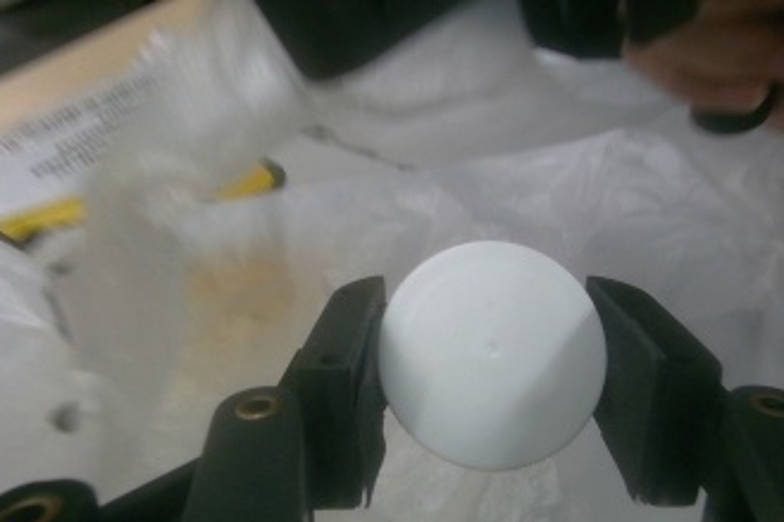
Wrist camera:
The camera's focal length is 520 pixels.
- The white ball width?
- 34 mm
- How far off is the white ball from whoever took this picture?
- Roughly 77 mm.
